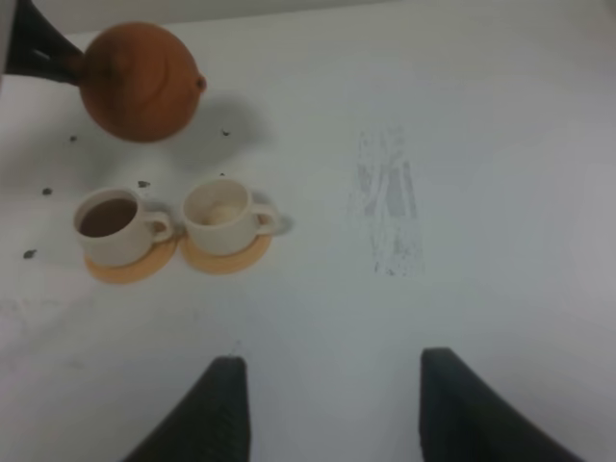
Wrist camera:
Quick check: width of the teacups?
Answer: 38 mm.
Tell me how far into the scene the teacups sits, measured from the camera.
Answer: 324 mm.
